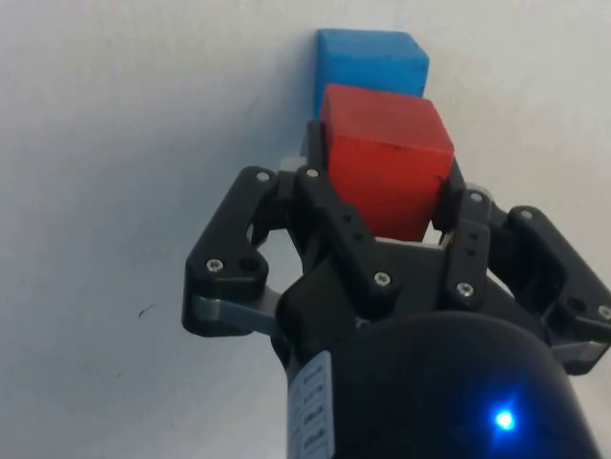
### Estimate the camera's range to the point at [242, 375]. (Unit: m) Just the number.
0.468

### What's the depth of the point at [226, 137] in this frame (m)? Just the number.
0.350

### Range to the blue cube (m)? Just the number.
0.282

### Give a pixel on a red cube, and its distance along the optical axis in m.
[386, 171], 0.211 m

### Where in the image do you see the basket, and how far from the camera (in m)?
not found

